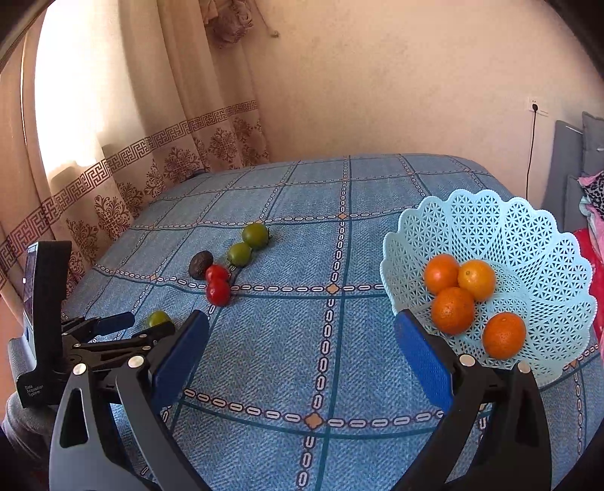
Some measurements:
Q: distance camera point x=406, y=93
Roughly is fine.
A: 82 centimetres
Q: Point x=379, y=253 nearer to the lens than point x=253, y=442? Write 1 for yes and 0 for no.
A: 0
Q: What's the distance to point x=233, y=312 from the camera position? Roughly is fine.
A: 23 centimetres
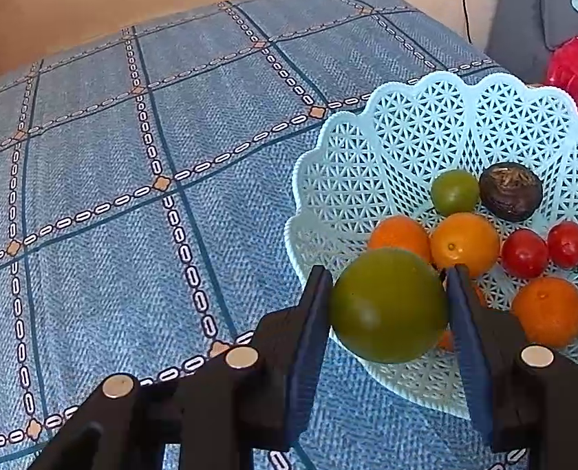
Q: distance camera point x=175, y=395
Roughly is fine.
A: 9 centimetres
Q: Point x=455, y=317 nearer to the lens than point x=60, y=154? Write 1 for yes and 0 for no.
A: 1
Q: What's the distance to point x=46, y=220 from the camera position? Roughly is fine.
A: 28 centimetres
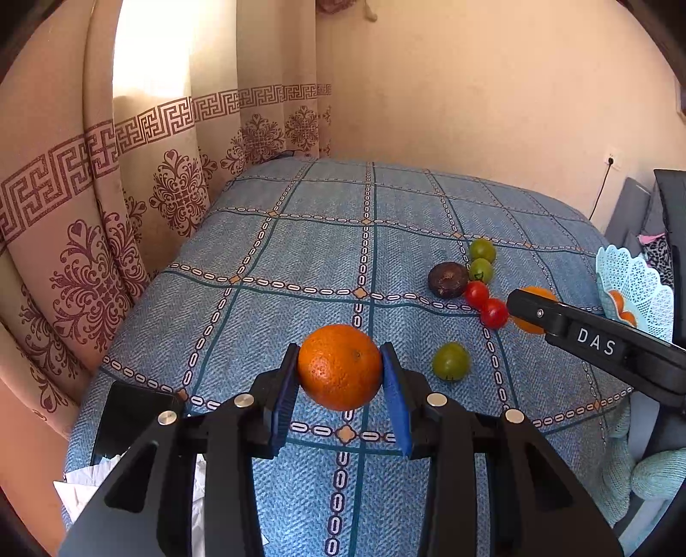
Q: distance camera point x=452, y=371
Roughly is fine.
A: 17 centimetres
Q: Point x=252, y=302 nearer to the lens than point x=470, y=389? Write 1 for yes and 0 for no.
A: 0
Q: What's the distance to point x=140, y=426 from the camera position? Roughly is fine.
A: 13 centimetres
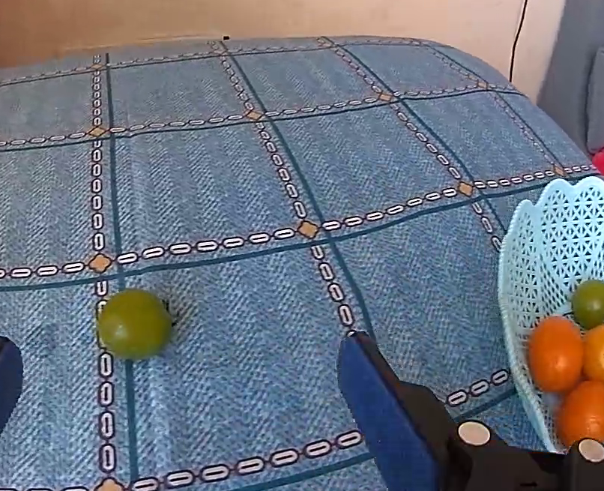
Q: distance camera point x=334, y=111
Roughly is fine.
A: 39 centimetres
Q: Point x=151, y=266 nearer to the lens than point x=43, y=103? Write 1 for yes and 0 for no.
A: 1
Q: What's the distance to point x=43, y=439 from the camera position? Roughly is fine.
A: 17 centimetres
